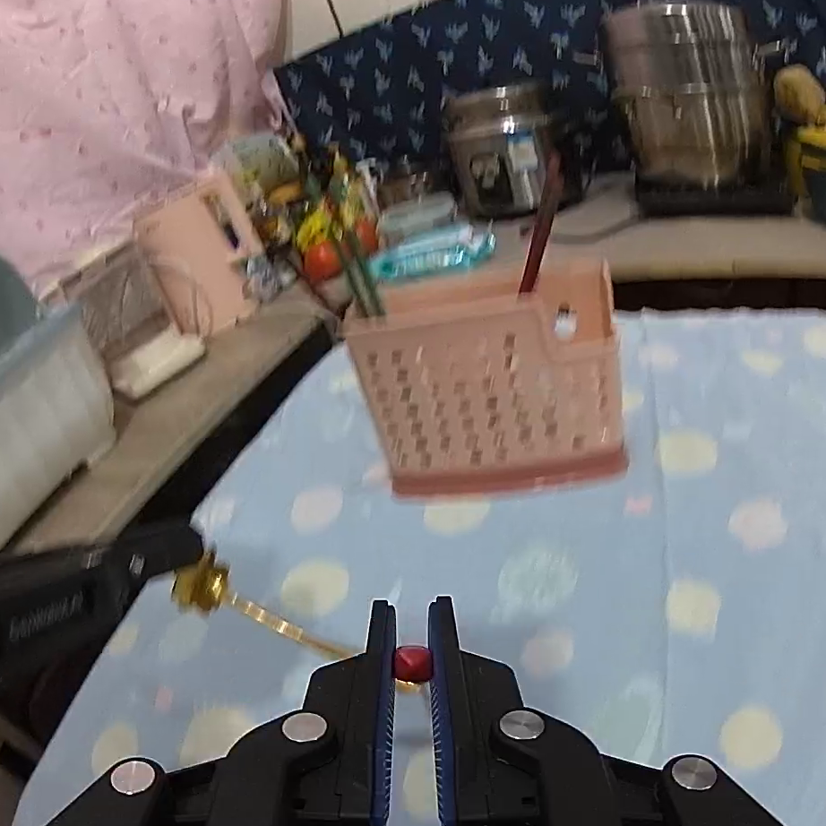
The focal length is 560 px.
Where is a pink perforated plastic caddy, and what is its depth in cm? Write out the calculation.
Position in the image: (492, 391)
Endpoints: (365, 395), (618, 365)
Apparent span = sqrt((618 - 365)^2 + (395 - 365)^2) = 255 px
Physical span: about 17.9 cm
Depth = focal length * physical span / apparent span = 560 * 17.9 / 255 = 39.3 cm
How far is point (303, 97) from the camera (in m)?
1.177
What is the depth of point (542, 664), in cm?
29.7
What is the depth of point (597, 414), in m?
0.374
